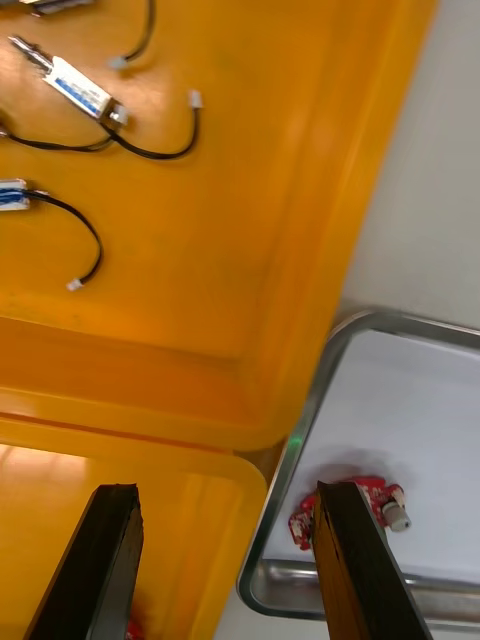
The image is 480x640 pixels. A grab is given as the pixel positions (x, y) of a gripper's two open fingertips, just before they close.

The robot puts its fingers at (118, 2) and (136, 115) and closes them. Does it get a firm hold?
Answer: No

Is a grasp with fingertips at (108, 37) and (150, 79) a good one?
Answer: Yes

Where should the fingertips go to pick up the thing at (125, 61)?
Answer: [[113, 32], [149, 82]]

